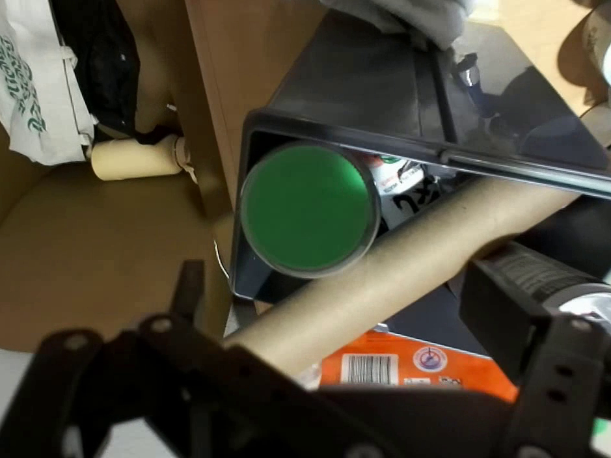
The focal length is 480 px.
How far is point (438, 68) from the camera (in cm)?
37.3
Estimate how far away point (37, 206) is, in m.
1.142
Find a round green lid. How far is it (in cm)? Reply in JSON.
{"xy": [309, 208], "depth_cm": 23.5}
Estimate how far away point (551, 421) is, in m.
0.077
